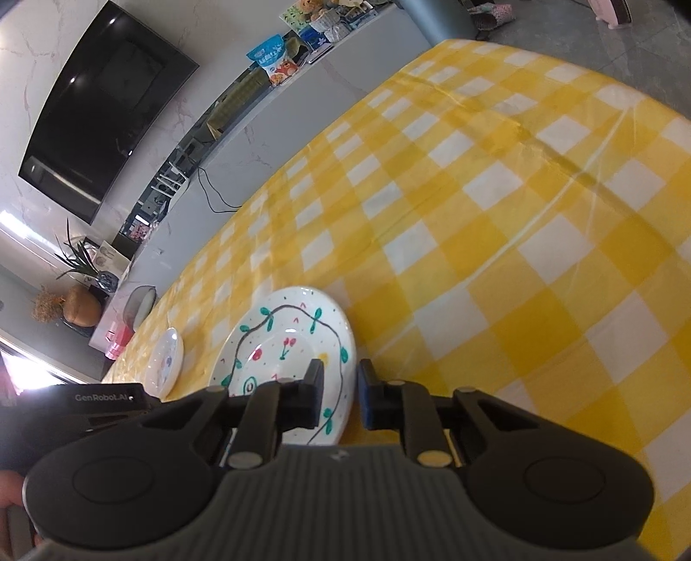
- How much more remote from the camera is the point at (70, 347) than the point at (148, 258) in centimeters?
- 30.2 centimeters
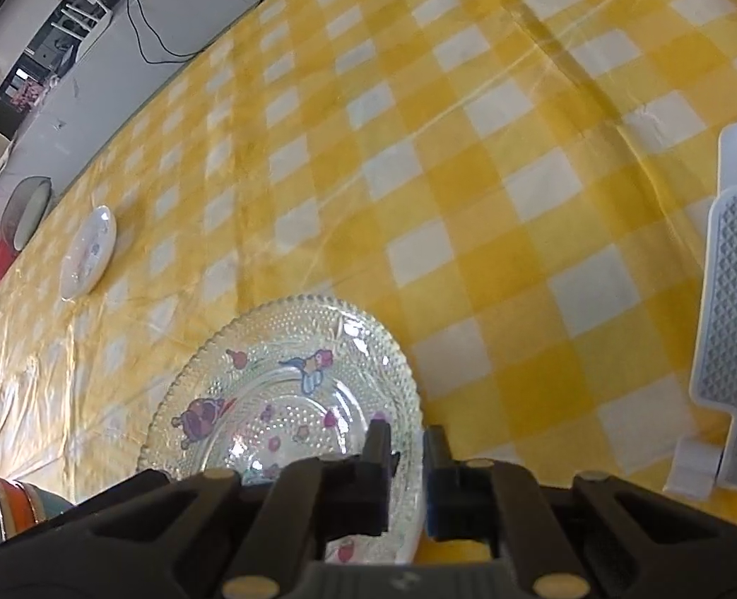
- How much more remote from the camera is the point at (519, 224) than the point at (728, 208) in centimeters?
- 10.3 centimeters
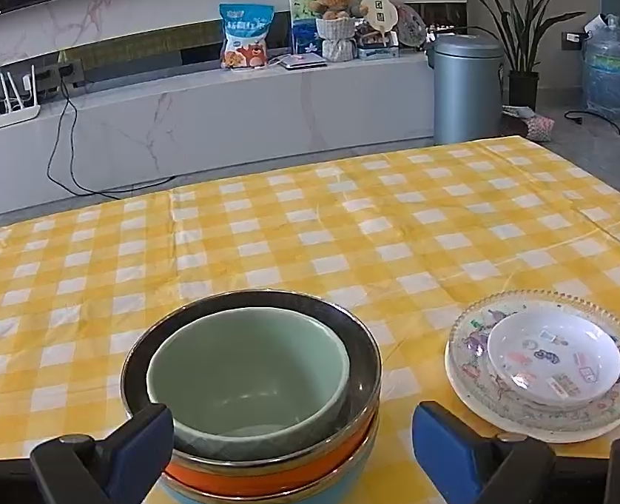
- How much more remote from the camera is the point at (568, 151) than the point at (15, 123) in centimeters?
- 24.5 centimeters
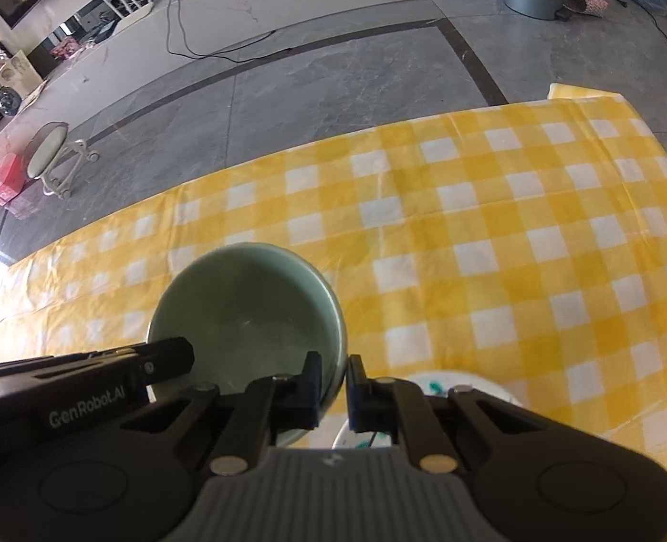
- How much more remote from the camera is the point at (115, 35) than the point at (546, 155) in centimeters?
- 73.6 centimeters
